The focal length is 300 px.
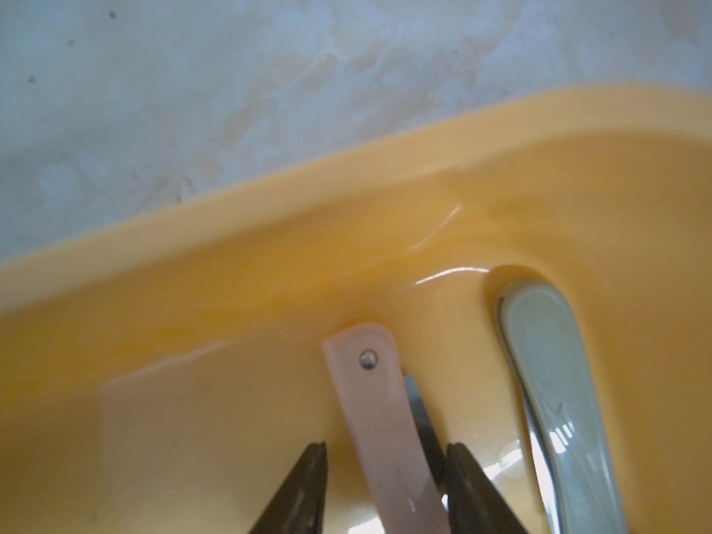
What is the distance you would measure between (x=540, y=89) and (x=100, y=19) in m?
0.14

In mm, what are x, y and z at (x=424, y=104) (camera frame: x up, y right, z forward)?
(48, 22, 94)

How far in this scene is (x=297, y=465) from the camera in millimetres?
81

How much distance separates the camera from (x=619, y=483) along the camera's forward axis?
93 millimetres

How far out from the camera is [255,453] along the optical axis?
0.304ft

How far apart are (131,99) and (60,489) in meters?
0.11

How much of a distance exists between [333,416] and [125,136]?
102mm

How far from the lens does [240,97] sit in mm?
96

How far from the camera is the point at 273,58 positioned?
9.6cm

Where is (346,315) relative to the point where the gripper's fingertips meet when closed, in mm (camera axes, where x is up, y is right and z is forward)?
(38, -8, 1)

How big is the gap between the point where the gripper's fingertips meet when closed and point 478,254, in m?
0.07

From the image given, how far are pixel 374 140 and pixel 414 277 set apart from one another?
0.138 feet

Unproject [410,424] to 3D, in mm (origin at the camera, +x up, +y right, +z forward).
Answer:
(-43, 16, 84)

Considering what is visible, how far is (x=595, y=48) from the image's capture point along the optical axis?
0.09 meters

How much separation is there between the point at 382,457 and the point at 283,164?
0.283 ft

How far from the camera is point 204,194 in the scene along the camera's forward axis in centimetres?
9.5

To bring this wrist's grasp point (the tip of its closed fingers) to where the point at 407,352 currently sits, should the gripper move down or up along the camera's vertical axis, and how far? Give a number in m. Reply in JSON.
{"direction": "up", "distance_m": 0.028}

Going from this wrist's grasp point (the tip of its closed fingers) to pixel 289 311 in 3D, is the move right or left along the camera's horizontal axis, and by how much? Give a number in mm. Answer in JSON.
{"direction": "left", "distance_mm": 26}

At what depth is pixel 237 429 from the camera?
9.3 cm

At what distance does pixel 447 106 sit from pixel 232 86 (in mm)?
67

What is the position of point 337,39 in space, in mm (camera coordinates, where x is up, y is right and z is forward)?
(66, -5, 95)

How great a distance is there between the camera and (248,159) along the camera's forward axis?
0.10 metres
